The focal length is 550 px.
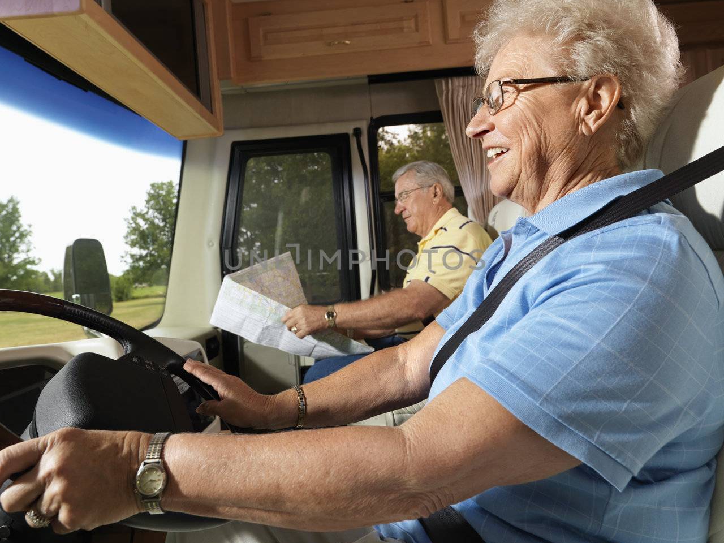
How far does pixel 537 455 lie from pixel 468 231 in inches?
72.8

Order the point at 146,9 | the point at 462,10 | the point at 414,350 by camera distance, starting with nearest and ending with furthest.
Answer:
the point at 414,350, the point at 146,9, the point at 462,10

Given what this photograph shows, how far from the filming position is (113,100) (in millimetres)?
2624

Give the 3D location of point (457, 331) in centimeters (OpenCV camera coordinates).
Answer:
(16, 10, 95)

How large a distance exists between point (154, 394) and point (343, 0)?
2.44 meters

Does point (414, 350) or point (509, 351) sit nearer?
point (509, 351)

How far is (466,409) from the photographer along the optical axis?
2.00 ft

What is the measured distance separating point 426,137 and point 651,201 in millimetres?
2522

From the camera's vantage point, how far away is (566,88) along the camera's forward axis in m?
0.97

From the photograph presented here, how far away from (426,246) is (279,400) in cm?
155

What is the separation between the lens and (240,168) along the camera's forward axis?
317 centimetres

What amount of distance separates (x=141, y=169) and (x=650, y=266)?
273 cm

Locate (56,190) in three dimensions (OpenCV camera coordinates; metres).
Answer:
(-1.23, -0.33, 2.20)

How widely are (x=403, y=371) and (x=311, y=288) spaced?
202 centimetres

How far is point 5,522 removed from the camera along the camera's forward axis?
2.71 feet

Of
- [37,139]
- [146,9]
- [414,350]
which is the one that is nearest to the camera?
[414,350]

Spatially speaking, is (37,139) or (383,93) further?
(383,93)

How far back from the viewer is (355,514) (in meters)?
0.63

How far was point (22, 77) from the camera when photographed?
2048 mm

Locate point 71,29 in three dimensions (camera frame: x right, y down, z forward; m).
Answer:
(-0.71, -0.59, 1.33)

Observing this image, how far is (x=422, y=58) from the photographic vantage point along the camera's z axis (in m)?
2.75

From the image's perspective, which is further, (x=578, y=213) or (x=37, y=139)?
(x=37, y=139)

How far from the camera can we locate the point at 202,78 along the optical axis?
2.32 meters
